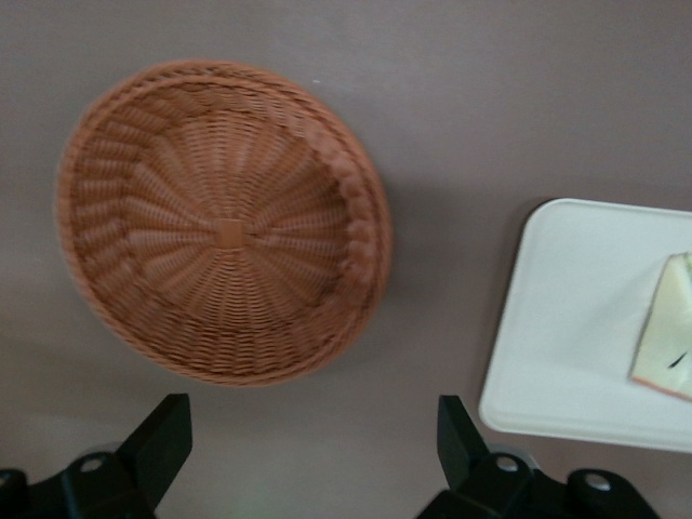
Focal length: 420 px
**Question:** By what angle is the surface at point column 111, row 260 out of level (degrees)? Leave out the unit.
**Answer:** 57

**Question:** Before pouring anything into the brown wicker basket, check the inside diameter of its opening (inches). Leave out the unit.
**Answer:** 11

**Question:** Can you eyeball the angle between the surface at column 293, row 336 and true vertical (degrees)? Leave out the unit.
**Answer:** 33

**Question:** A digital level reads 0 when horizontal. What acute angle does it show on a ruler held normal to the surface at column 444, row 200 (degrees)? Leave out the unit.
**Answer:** 90

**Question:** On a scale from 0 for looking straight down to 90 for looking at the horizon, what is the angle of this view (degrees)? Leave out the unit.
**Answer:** 19

